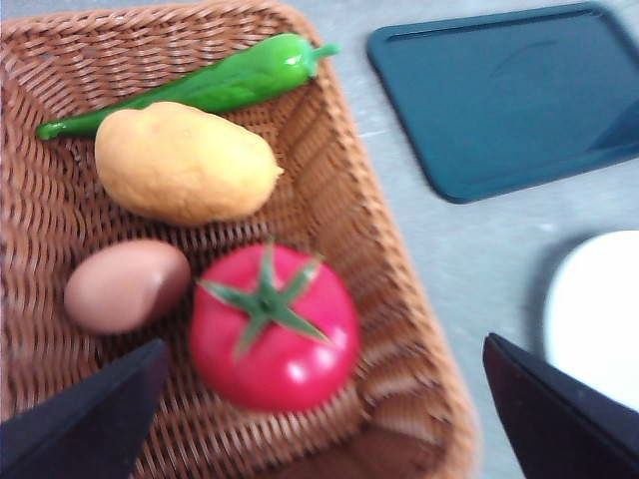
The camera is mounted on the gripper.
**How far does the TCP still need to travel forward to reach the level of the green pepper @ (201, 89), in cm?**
18.9 cm.

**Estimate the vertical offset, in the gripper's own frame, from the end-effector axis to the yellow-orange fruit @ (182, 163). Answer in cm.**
Up: 2.7 cm.

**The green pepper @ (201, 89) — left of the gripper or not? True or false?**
True.

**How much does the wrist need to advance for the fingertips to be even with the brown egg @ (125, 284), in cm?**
9.6 cm.

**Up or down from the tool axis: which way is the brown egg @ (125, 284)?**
Down.

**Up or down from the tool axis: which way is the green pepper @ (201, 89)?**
Up.

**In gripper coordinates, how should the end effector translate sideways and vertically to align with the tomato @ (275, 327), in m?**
Left: 0.023 m, down: 0.033 m.

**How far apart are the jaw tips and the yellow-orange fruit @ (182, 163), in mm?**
149 mm.

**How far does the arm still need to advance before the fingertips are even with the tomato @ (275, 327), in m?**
0.065 m.

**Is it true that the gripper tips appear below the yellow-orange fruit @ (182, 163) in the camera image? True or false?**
True.

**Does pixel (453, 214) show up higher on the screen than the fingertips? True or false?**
True.

